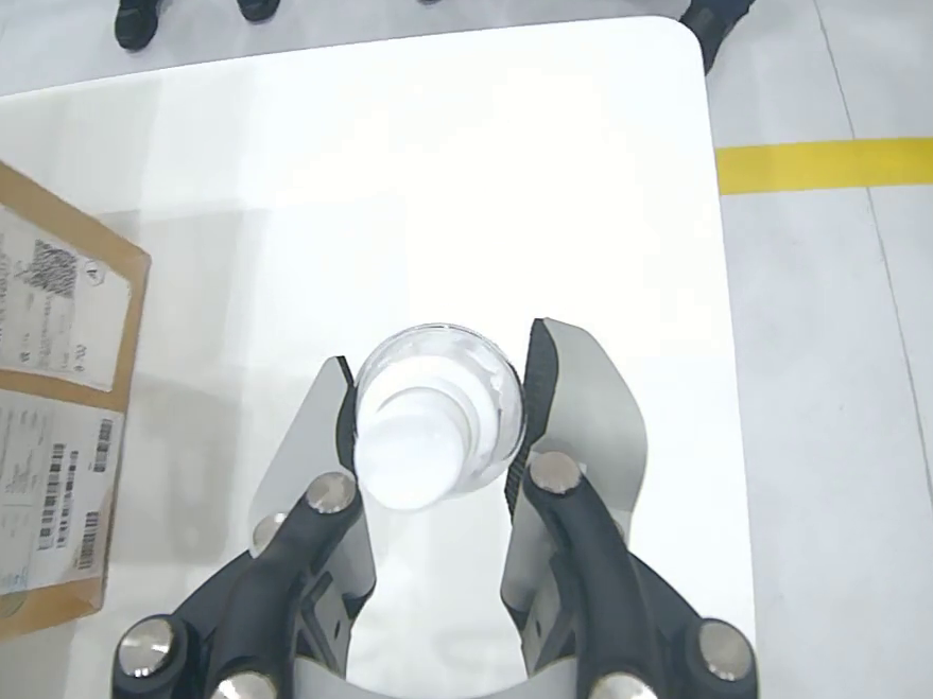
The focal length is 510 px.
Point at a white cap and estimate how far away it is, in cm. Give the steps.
Position in the image: (414, 442)
Endpoints: (359, 480), (467, 419)
Apparent size = sqrt((467 - 359)^2 + (480 - 419)^2) = 124 px
Actual size: about 2.1 cm
Distance = focal length * actual size / apparent size = 510 * 2.1 / 124 = 8.6 cm
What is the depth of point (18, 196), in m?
0.24
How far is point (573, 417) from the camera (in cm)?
9.9
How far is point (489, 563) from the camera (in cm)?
27.0
